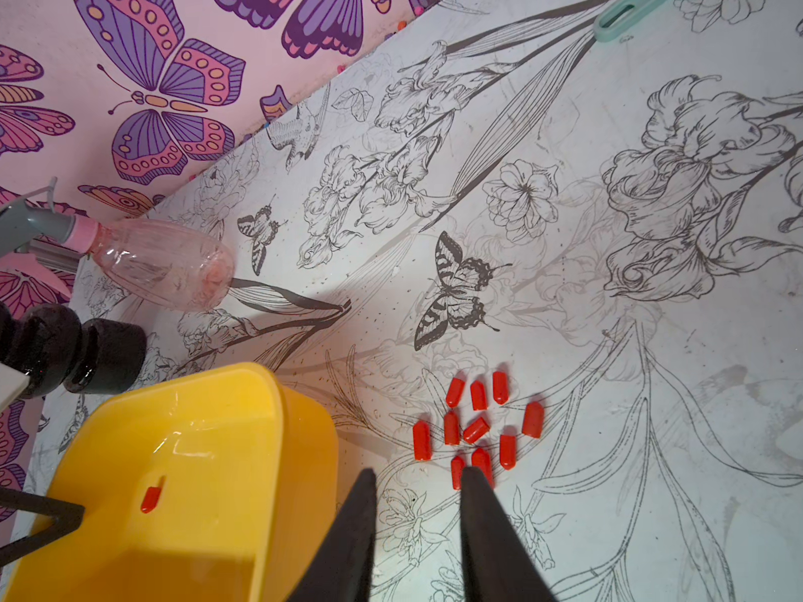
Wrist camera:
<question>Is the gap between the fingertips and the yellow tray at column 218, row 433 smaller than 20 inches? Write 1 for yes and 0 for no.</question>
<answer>1</answer>
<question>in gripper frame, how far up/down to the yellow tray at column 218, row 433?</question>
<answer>down 6.1 inches</answer>
